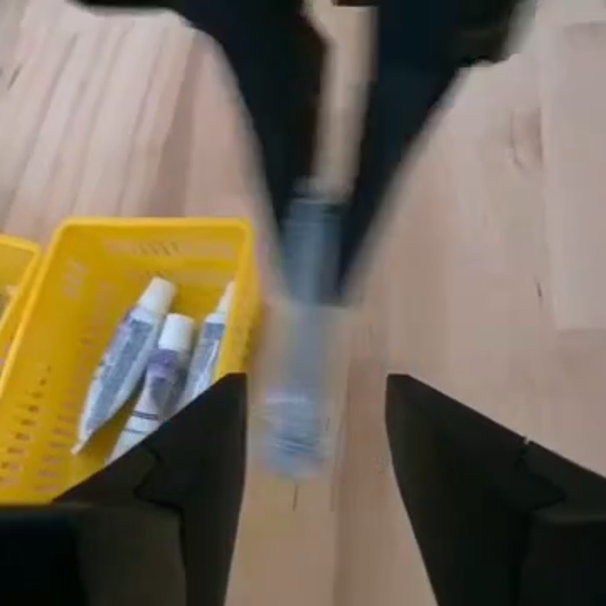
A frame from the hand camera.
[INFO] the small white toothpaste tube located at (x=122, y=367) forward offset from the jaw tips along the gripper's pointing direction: 15.4 cm
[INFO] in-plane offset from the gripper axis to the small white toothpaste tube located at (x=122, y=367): 8.6 cm to the left and 6.8 cm down
